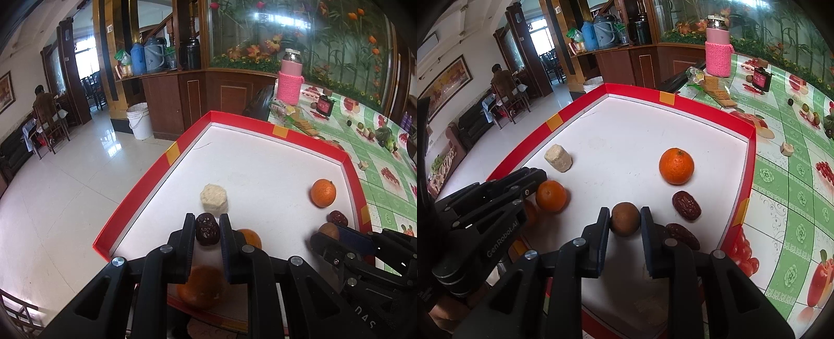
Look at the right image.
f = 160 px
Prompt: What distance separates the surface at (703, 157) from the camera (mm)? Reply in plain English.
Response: From the viewpoint of this photo, the surface at (703, 157) is 162 millimeters away.

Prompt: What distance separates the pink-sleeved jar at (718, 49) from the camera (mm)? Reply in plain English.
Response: From the viewpoint of this photo, the pink-sleeved jar at (718, 49) is 265 millimeters away.

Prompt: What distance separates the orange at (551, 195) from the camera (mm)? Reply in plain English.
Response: From the viewpoint of this photo, the orange at (551, 195) is 134 millimeters away.

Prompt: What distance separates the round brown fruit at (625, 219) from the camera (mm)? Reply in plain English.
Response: From the viewpoint of this photo, the round brown fruit at (625, 219) is 111 millimeters away.

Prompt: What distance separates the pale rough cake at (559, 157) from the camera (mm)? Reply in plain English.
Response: From the viewpoint of this photo, the pale rough cake at (559, 157) is 166 millimeters away.

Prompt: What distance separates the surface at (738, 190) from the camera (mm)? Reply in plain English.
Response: From the viewpoint of this photo, the surface at (738, 190) is 131 millimeters away.

